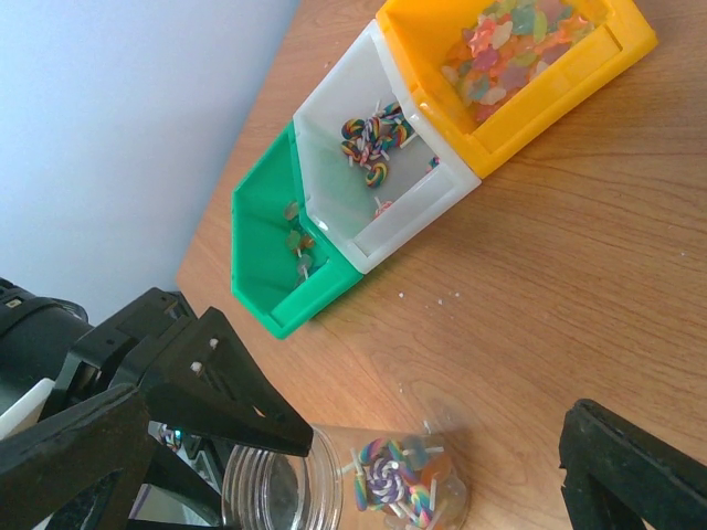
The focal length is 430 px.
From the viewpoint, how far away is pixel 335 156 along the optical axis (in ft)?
1.40

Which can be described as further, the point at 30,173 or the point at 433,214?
the point at 30,173

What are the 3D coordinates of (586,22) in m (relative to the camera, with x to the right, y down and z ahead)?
(0.156, -0.163, 0.288)

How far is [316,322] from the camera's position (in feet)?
1.41

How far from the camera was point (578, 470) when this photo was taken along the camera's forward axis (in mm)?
86

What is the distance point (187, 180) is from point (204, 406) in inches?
28.47

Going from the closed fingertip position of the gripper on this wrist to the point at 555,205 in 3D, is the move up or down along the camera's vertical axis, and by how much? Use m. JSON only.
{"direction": "up", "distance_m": 0.071}

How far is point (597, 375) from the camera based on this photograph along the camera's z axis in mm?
229

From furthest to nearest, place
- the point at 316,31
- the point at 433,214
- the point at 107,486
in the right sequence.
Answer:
1. the point at 316,31
2. the point at 433,214
3. the point at 107,486

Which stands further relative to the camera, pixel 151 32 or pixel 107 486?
pixel 151 32

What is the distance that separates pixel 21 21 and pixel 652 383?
857 mm

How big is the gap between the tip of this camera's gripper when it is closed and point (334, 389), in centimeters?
29.7

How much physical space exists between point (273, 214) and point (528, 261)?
30.7 centimetres

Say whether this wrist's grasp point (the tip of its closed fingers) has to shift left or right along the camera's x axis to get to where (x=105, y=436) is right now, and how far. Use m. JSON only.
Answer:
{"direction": "left", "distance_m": 0.045}

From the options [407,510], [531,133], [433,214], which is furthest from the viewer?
[433,214]

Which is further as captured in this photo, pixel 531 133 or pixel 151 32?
pixel 151 32

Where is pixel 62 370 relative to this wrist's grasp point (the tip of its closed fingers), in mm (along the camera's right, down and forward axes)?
(-107, 5, 60)

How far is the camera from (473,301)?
30.2 cm

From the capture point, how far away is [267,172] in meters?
0.47

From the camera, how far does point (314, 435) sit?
0.21 m

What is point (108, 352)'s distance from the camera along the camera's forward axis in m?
0.16

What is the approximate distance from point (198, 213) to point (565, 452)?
833 mm

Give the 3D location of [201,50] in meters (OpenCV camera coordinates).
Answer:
(-0.268, -0.376, 0.755)

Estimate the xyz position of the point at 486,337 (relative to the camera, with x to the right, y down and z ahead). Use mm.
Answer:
(88, 48, 286)

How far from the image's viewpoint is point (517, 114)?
27.0cm

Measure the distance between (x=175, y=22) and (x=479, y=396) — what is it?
30.20 inches

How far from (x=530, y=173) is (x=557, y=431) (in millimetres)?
167
